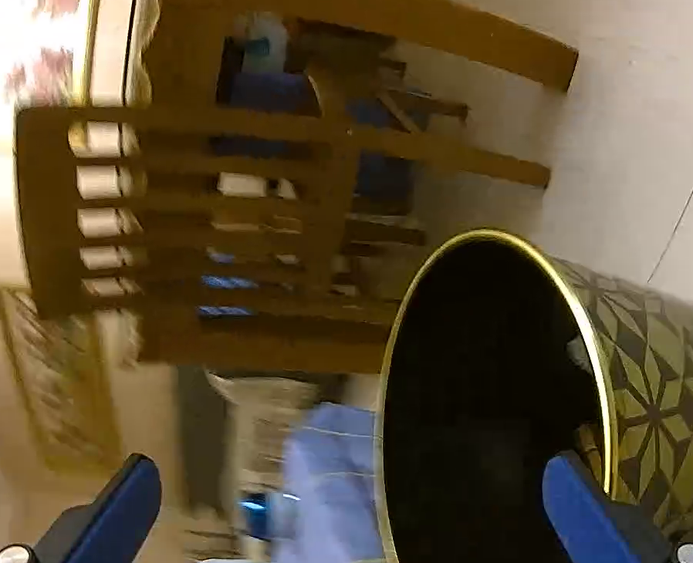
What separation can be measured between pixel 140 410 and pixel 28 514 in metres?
1.841

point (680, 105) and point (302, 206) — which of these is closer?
point (680, 105)

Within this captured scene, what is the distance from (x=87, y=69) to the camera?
1900 millimetres

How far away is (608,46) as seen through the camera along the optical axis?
0.663m

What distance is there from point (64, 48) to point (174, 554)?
377.1 cm

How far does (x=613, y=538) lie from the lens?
0.073m

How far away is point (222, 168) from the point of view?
72.6 centimetres

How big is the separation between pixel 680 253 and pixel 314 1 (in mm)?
642

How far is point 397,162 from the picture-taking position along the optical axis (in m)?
1.540

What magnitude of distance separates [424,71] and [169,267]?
3.628 ft

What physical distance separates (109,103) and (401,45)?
54.42 inches

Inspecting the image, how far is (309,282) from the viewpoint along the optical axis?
0.875 m

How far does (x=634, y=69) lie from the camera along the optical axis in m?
0.609

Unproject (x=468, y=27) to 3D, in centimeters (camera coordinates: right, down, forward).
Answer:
(19.9, -42.7, 69.1)

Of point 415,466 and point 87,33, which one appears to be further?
point 87,33

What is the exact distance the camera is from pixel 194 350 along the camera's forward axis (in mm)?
972

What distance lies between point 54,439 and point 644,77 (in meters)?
4.044

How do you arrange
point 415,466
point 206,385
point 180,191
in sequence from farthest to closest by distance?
point 206,385
point 180,191
point 415,466

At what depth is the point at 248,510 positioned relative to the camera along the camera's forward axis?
517 mm

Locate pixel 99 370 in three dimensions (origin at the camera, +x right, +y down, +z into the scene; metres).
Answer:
(-1.644, 0.561, 2.803)

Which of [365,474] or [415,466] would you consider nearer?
[415,466]

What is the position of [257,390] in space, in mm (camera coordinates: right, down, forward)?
(-367, 444, 1889)

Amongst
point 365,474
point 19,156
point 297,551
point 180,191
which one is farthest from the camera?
point 180,191
